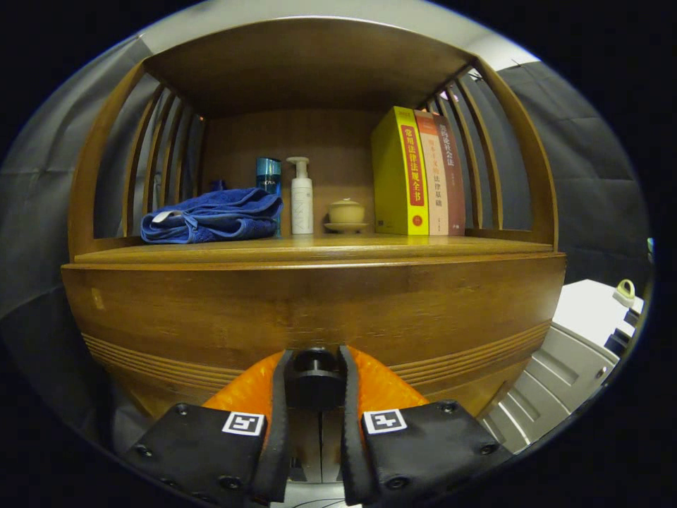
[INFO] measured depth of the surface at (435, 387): 16 centimeters
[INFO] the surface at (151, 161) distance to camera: 27 centimeters
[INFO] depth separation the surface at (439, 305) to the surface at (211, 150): 31 centimeters
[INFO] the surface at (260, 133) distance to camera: 48 centimeters
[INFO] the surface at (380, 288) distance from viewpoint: 15 centimeters
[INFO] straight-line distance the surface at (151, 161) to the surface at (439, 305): 47 centimeters
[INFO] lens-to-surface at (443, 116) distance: 36 centimeters
